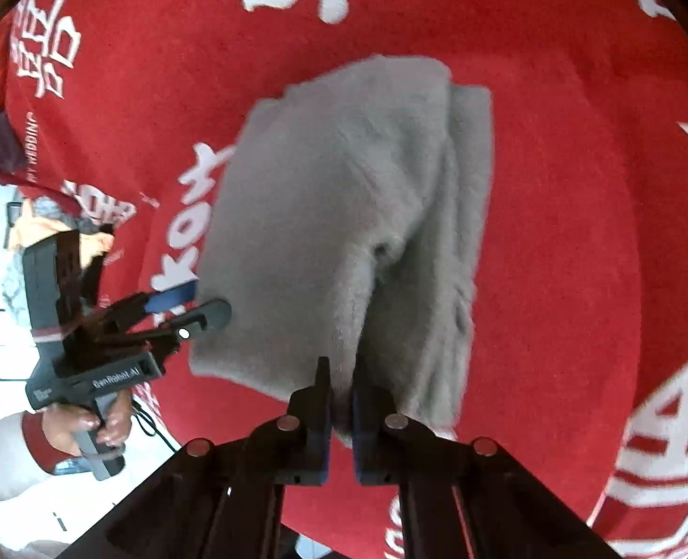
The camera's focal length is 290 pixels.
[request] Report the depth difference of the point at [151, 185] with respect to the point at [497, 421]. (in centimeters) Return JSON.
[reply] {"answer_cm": 38.4}
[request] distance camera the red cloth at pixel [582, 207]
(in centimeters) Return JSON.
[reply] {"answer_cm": 13.3}
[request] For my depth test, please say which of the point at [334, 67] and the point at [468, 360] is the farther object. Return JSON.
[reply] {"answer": "point at [334, 67]"}
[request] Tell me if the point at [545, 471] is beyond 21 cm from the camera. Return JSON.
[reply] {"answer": false}
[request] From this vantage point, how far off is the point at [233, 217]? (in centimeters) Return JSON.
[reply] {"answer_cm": 21.1}
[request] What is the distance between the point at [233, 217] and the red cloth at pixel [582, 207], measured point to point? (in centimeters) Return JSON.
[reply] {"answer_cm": 24.8}
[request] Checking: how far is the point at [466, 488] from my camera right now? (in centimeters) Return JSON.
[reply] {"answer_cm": 6.0}
